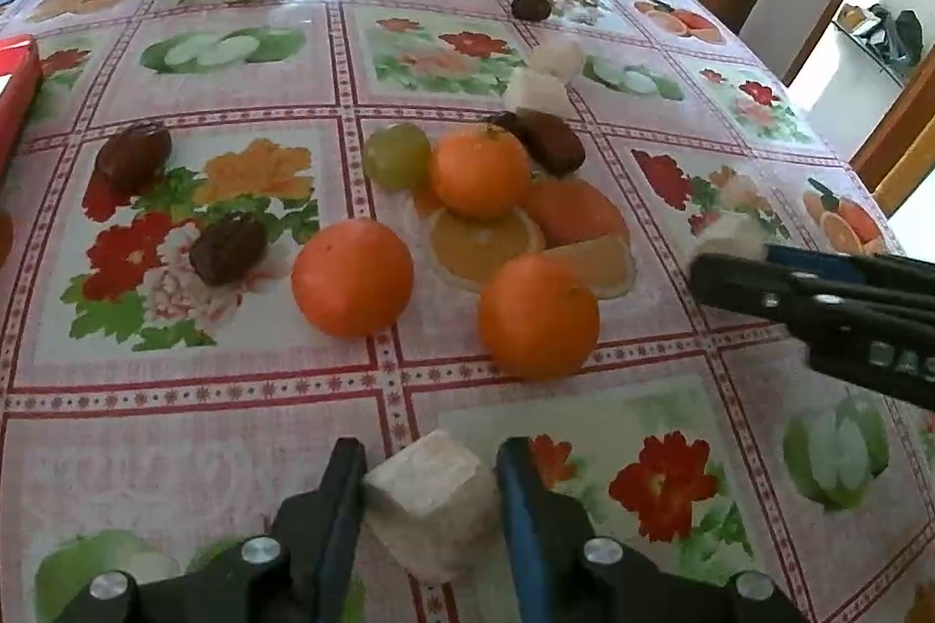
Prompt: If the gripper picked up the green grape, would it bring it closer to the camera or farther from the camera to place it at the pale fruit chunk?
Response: Closer

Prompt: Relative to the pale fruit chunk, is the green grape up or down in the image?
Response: Up

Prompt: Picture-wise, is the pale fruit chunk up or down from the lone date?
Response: Down

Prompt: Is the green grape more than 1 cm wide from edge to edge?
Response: Yes

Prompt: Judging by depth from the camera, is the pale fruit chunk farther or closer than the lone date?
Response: Closer

